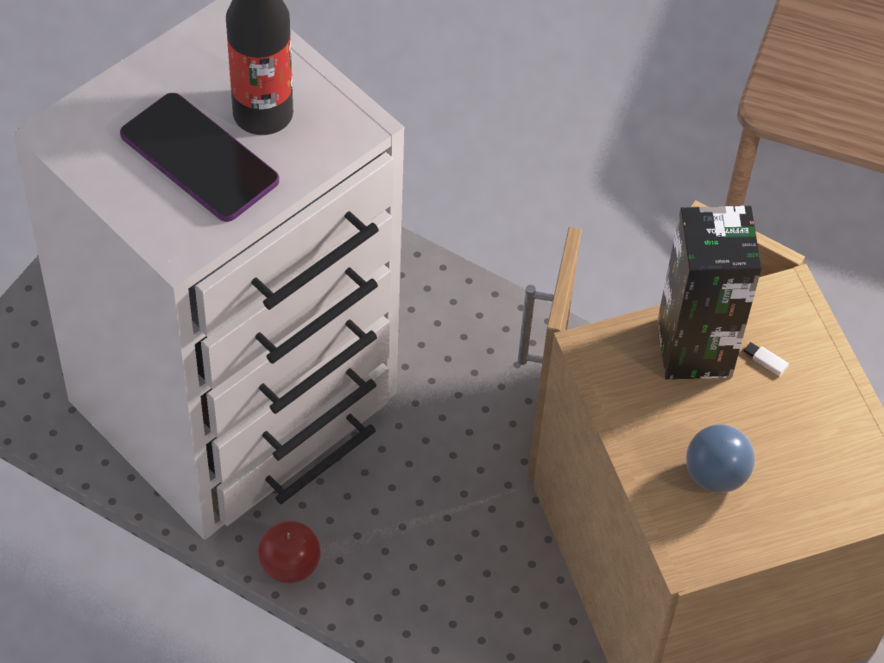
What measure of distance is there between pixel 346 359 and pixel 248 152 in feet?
0.923

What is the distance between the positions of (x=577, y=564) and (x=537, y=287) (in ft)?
4.111

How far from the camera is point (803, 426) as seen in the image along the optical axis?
216.7cm

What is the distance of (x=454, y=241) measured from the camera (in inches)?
142.93

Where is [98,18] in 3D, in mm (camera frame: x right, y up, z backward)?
(-616, 562, -3880)

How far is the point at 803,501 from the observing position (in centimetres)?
211.9

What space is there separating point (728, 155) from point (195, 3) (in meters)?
0.997

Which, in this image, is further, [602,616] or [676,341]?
[602,616]

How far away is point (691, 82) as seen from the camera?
3842 mm

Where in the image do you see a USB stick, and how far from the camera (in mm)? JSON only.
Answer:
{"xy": [767, 358], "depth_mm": 2201}

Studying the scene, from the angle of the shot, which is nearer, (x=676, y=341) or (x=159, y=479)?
(x=676, y=341)

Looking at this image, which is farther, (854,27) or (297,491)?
(854,27)

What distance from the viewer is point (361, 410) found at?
97.44 inches

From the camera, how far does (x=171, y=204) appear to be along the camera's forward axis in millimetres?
2072

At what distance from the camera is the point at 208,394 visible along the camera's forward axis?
220.1 centimetres

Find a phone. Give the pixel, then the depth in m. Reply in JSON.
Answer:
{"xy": [199, 156], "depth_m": 2.095}

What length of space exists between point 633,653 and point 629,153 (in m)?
1.637

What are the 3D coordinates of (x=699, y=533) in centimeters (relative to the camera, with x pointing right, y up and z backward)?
(25.0, -19.5, -209.6)

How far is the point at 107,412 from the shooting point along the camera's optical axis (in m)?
2.428
